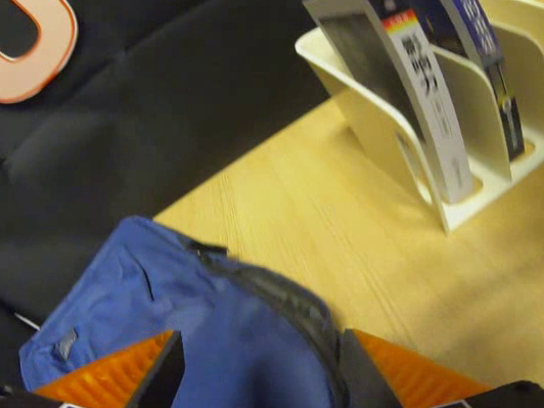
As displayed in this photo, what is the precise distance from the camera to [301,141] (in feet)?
1.836

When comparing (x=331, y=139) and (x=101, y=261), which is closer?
(x=101, y=261)

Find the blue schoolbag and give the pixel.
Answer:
(213,379)

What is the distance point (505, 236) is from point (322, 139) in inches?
13.83

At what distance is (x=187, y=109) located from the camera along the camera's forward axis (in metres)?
0.557

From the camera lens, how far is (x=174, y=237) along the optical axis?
1.155 ft

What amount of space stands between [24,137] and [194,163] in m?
0.367

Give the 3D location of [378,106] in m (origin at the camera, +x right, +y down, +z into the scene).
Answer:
(0.083, -0.084, 0.231)

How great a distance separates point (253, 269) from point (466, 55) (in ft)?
0.952

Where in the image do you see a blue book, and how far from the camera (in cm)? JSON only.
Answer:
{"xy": [468, 20], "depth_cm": 18.6}

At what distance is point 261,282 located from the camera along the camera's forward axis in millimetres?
276

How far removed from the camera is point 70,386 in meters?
0.080

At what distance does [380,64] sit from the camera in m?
0.243

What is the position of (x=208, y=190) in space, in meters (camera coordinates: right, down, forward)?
(-0.123, -0.029, 0.621)

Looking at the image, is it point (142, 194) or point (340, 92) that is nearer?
point (340, 92)

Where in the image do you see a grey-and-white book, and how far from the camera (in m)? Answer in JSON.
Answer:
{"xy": [417, 81], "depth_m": 0.213}

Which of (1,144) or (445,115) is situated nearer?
(445,115)

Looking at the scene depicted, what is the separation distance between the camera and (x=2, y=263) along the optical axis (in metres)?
0.530

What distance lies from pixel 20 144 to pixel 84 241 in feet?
0.963

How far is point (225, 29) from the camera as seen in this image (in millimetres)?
468
